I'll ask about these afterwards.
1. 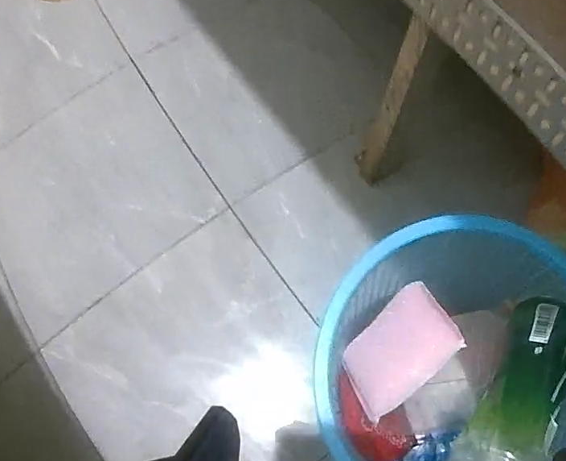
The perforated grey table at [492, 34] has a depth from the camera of 10.9 in.
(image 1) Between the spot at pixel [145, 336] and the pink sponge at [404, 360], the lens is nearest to the pink sponge at [404, 360].
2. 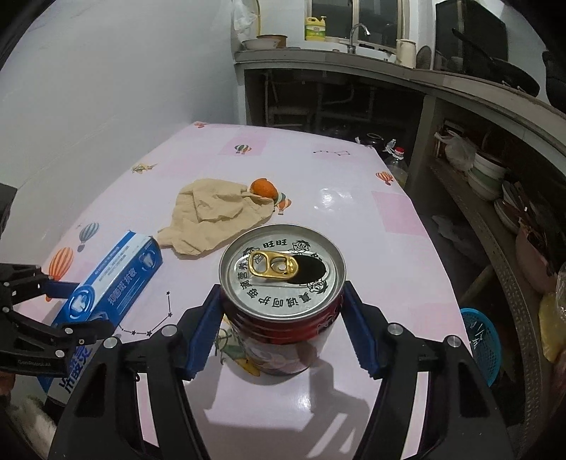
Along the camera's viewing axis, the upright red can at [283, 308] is 3.3 in out.
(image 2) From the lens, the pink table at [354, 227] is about 10.1 in away.
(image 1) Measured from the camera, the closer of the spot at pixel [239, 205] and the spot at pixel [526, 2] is the spot at pixel [526, 2].
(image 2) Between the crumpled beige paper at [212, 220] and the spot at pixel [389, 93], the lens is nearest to the crumpled beige paper at [212, 220].
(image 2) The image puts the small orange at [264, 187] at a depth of 11.4 in.
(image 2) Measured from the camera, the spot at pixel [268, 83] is 50.7 in away.
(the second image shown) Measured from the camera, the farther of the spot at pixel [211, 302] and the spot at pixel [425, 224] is the spot at pixel [425, 224].
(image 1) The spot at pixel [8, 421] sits 20.0 in from the camera.
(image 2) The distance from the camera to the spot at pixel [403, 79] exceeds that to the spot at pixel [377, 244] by 21.9 in.
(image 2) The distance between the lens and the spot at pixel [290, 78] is 49.3 in.
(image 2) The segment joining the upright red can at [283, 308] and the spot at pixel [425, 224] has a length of 47.1 in.
